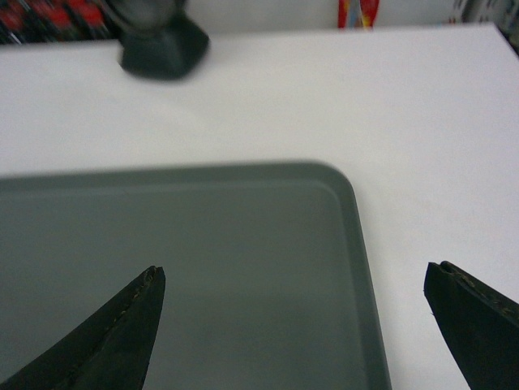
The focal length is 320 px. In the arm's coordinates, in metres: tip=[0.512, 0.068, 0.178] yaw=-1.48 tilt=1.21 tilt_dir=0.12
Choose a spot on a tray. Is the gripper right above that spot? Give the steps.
Tray: pixel (256, 244)
Spot straight below the gripper: (294, 357)
Gap right in the picture ~ -0.024 m
Gap up in the picture ~ 0.075 m
Picture right, in the arm's axes = (cos(yaw), sin(yaw)) = (cos(-1.48), sin(-1.48)) = (0.091, -0.996)
Picture up, in the arm's axes = (-sin(yaw), cos(yaw)) = (0.996, 0.091)
Move = gap right * picture right + gap up * picture up = -0.024 * (0.091, -0.996) + 0.075 * (0.996, 0.091) = (0.073, 0.031) m
New position = tip + move = (0.512, 0.068) + (0.073, 0.031) = (0.585, 0.099) m
Length of the move = sqrt(0.073**2 + 0.031**2) = 0.079 m
Lined up (within 0.02 m)? 0.079 >= 0.02, so no
